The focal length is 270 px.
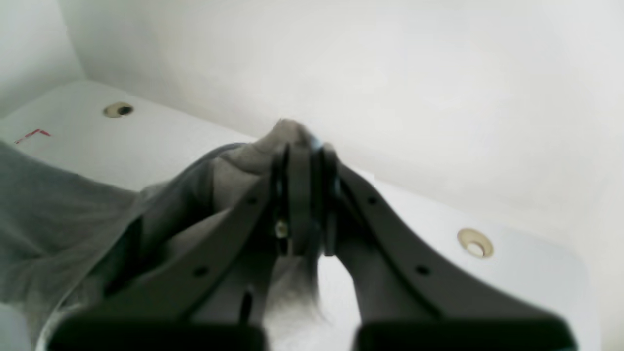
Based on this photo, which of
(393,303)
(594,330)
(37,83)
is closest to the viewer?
(393,303)

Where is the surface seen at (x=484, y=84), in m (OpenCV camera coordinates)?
(0.305, -0.163, 0.474)

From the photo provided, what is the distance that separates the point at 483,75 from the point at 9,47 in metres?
1.069

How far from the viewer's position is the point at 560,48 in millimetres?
411

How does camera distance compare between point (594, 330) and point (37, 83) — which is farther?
point (37, 83)

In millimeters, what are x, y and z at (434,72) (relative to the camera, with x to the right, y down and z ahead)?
(222, -190, 491)

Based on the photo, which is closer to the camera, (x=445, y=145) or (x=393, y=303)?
(x=393, y=303)

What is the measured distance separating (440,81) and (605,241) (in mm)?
518

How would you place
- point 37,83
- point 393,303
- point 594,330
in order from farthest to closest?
point 37,83 > point 594,330 > point 393,303

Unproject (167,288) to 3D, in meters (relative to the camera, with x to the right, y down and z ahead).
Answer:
(-0.029, 0.023, 0.053)

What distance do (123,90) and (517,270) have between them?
3.483ft

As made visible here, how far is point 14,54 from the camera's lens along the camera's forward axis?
2.138ft

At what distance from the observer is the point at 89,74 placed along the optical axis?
79.7cm

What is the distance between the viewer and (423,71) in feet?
1.624

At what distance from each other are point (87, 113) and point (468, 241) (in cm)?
93.3

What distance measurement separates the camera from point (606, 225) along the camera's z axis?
55.0cm

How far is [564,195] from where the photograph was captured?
0.542m

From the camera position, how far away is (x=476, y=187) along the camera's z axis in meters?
0.595

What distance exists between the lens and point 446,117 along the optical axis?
1.735ft

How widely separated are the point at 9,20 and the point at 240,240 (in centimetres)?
97.8

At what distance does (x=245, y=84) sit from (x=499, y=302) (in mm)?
665

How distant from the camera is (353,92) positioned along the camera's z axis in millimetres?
563

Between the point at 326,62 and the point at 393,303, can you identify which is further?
the point at 326,62
